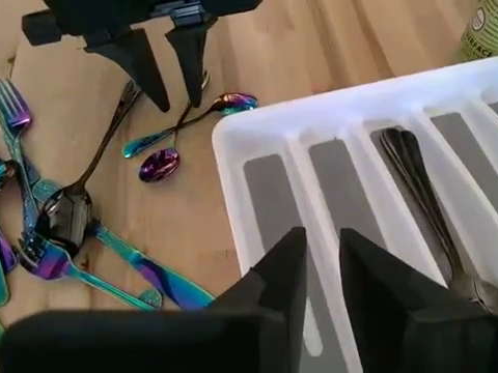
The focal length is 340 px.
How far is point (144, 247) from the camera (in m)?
0.27
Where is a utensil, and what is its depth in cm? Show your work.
Pixel: (230, 103)
Endpoints: (123, 147), (252, 96)
Apparent span = sqrt((252 - 123)^2 + (147 - 96)^2) = 139 px
Physical span: about 13.0 cm
Depth = focal length * physical span / apparent span = 340 * 13.0 / 139 = 31.8 cm
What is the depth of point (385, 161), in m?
0.30
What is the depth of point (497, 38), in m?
0.30
